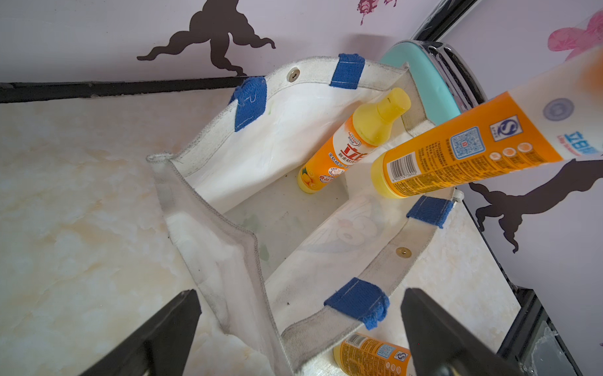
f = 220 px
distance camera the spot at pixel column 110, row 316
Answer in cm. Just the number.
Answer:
26.7
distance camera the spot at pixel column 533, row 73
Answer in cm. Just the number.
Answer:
53.0
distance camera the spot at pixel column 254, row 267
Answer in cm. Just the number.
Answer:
13.3
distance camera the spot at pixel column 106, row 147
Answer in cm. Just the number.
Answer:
31.9
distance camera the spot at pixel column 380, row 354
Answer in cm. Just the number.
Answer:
28.9
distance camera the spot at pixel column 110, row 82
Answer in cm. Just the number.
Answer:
36.7
